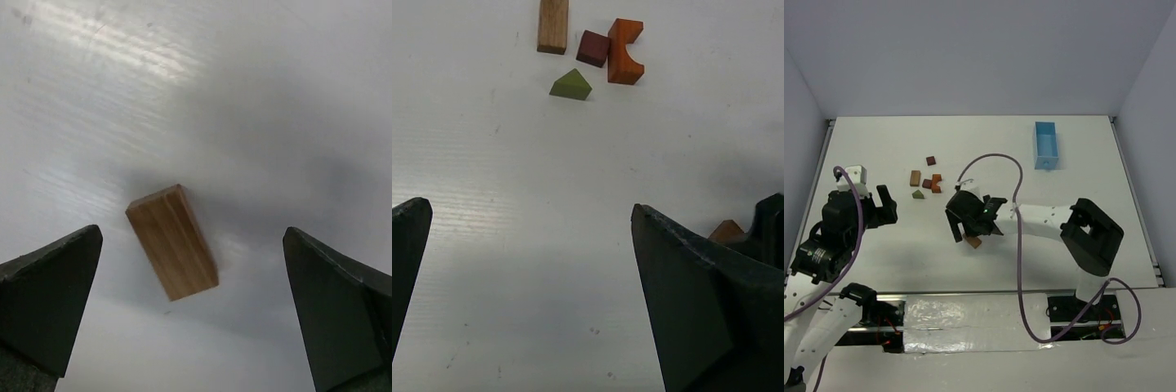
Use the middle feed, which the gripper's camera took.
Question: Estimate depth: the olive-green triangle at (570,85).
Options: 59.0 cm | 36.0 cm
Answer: 36.0 cm

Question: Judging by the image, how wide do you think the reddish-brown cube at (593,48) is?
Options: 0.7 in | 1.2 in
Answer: 1.2 in

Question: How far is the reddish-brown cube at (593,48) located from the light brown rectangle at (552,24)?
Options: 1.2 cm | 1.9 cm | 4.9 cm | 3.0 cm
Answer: 4.9 cm

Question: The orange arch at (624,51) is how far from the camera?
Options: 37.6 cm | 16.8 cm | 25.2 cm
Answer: 37.6 cm

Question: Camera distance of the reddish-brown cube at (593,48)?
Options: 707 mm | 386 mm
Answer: 386 mm

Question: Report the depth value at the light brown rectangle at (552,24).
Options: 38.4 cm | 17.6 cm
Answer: 38.4 cm

